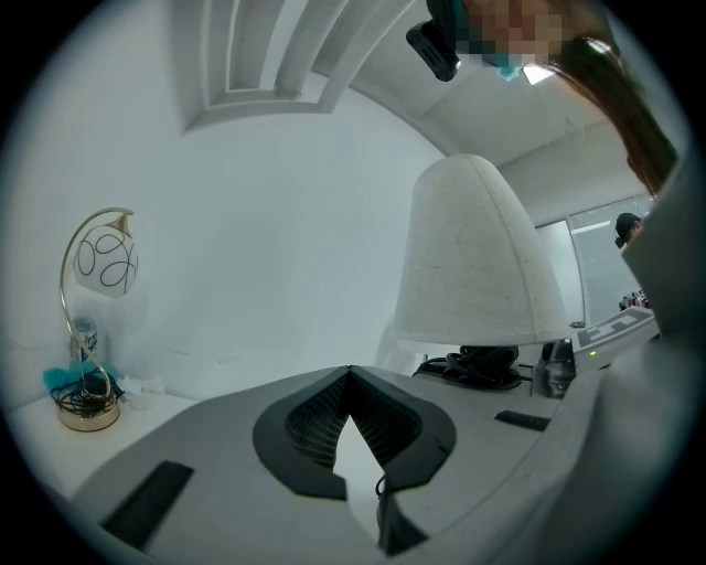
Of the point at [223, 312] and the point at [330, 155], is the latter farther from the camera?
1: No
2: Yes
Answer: 2: Yes
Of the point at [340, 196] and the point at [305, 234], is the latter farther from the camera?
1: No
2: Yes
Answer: 1: No
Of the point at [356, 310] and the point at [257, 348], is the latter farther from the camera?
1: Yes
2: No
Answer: 2: No
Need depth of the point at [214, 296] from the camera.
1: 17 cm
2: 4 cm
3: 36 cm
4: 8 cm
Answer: 3: 36 cm
